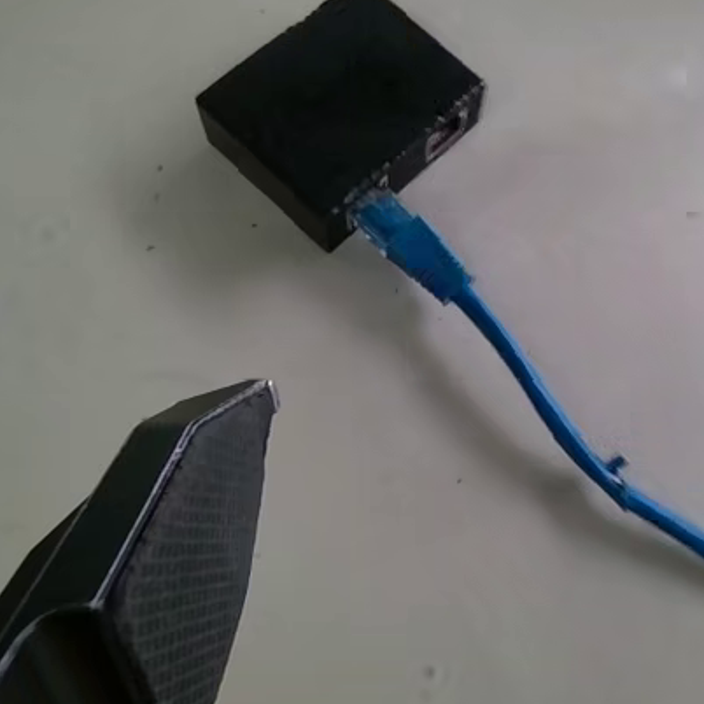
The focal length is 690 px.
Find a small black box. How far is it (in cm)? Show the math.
Location: (351, 102)
Opposite edges: (254, 183), (424, 32)
Span in the image = sqrt((424 - 254)**2 + (183 - 32)**2) = 227 px
True span ~ 5.7 cm
Distance from the camera = focal length * true span / span in the image = 690 * 5.7 / 227 = 17.3 cm
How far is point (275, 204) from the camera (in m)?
0.17
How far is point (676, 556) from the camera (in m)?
0.16
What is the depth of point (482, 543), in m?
0.15
